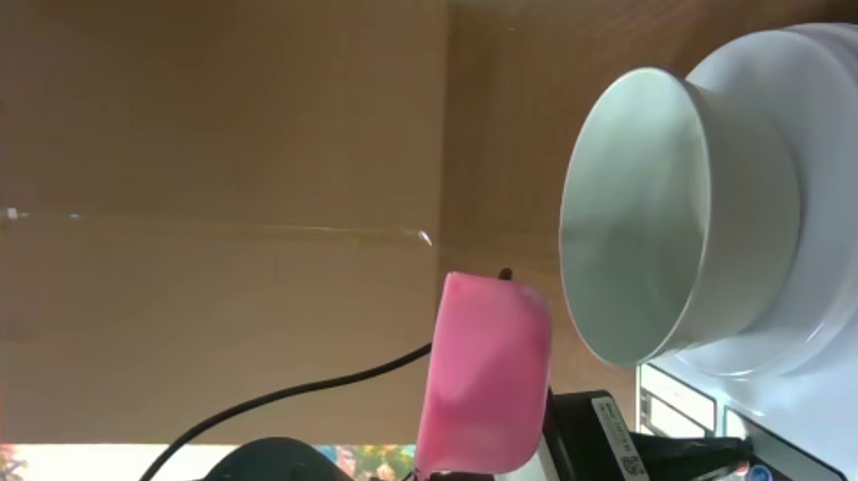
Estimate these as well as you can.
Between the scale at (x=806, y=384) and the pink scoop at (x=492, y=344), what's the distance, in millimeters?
175
